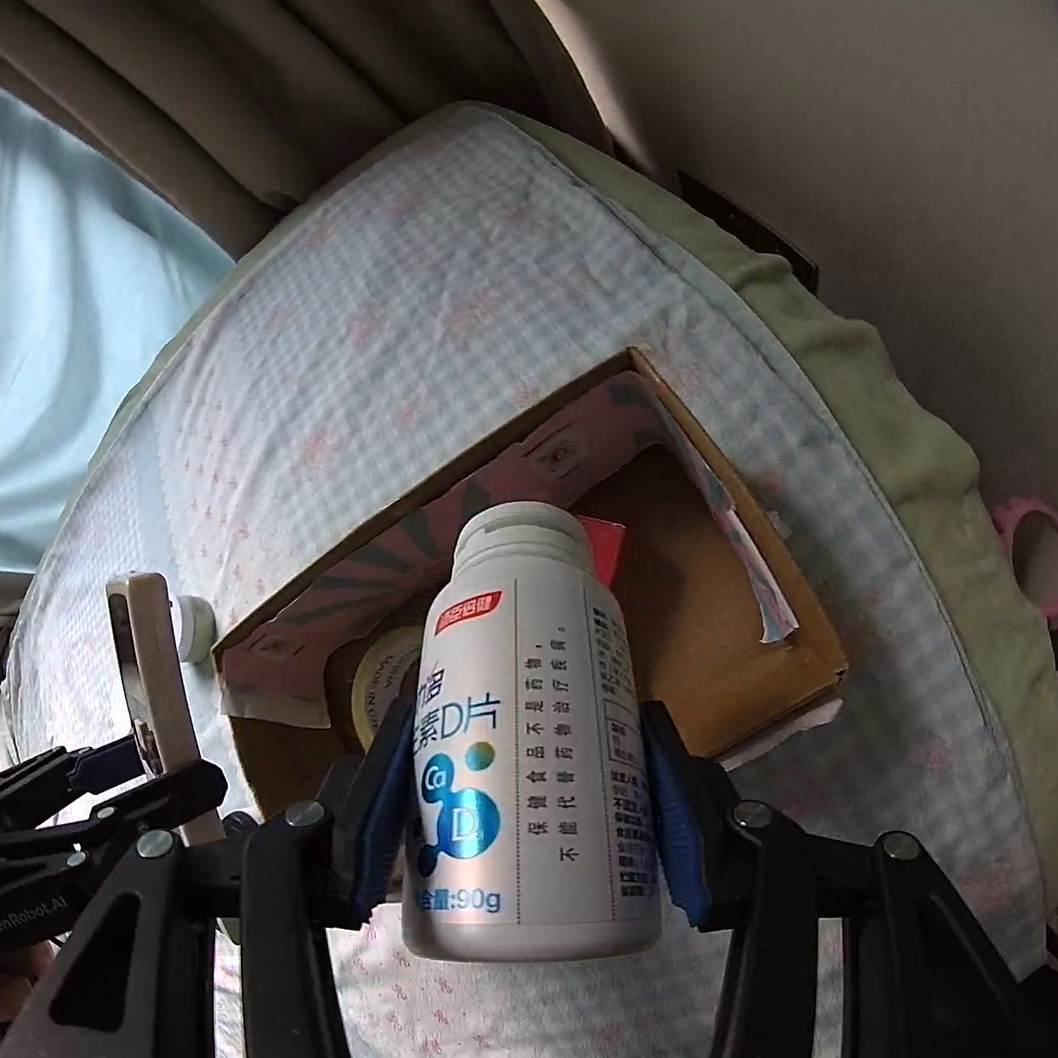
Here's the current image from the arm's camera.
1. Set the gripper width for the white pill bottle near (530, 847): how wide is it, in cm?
Approximately 4.5 cm.
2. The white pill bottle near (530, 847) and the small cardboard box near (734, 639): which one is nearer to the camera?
The white pill bottle.
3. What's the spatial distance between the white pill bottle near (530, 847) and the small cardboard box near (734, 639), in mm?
Approximately 223 mm.
